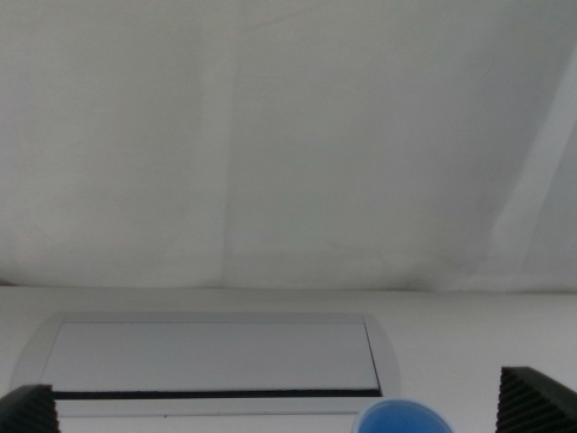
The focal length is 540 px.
The range from the camera to the spot at 511,372 is 115 mm.
The range from the camera to the spot at 518,25 is 462 mm.
The range from the camera to the spot at 442,249 is 604 mm.
The range from the camera to the spot at 180,54 is 448 mm.
